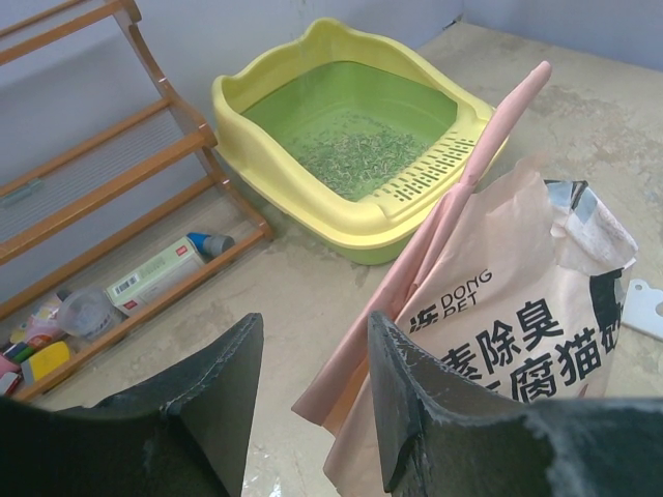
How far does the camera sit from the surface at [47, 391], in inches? 19 in
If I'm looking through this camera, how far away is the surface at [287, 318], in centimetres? 47 cm
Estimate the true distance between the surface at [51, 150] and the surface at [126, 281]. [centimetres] 21 cm
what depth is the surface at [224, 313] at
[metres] 0.50 m
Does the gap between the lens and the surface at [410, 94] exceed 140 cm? no
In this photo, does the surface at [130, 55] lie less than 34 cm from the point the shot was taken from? no
